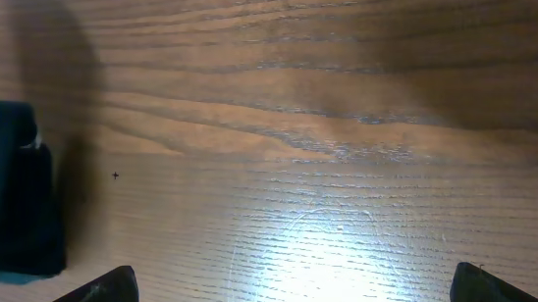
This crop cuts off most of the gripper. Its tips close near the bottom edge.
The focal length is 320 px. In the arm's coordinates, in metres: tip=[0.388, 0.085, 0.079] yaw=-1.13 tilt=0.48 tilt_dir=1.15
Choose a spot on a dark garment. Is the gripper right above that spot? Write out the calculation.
Dark garment: at (23, 242)
Spot straight below the gripper: (343, 225)
Error right in the picture: about -0.217 m
Error up in the picture: about -0.022 m
Picture right, in the arm's axes = (cos(yaw), sin(yaw)) = (cos(-1.13), sin(-1.13)) = (0.427, -0.904)
Picture up, in the arm's axes = (-sin(yaw), cos(yaw)) = (0.904, 0.427)
Move = error right * picture right + error up * picture up = -0.217 * (0.427, -0.904) + (-0.022) * (0.904, 0.427) = (-0.113, 0.187) m
Target = tip + move = (0.388, 0.085) + (-0.113, 0.187) = (0.275, 0.272) m
Length of the move = sqrt((-0.113)^2 + 0.187^2) = 0.218 m
Lined up (within 0.02 m)? 0.218 >= 0.02, so no
